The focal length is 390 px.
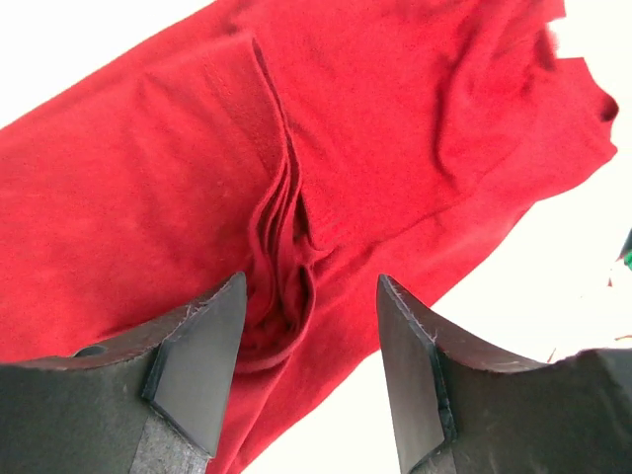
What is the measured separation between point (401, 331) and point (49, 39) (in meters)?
0.17

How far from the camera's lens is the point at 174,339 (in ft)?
0.27

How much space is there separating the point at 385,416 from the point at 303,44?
0.27 m

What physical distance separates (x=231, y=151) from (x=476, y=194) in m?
0.15

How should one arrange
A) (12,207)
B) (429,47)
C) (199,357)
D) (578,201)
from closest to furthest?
(199,357) → (12,207) → (429,47) → (578,201)

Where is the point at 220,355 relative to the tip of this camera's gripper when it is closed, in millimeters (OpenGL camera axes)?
(-25, -17, 36)

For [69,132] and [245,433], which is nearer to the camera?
[69,132]

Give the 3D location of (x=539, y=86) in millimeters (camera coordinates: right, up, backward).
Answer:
(143, 98, -255)

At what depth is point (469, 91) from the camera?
22.1 centimetres

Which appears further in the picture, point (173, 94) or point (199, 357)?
point (173, 94)

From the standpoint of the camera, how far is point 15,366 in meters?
0.04

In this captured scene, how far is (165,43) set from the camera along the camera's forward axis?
0.16m

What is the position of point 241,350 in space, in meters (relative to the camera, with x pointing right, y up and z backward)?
(-0.039, -0.055, -0.185)

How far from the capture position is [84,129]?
15.6cm

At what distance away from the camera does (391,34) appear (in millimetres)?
198

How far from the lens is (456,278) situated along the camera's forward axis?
0.28 meters

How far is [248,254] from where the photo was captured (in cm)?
19.7

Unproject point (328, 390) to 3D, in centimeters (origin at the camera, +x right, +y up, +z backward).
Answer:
(0.3, -10.5, -26.2)

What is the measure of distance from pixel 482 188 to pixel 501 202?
22mm

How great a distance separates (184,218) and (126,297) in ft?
0.15

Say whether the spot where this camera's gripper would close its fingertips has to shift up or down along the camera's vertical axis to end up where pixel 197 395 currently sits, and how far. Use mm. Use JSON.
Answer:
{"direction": "down", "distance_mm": 21}

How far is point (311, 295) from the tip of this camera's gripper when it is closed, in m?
0.04

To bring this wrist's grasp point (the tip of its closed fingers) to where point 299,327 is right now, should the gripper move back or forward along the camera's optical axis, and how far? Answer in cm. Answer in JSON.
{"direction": "forward", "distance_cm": 3.4}

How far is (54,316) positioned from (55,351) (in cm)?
1.6

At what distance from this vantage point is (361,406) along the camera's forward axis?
11.54 inches

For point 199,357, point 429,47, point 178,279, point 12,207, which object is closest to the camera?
point 199,357

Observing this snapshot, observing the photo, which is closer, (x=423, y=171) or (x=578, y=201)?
(x=423, y=171)
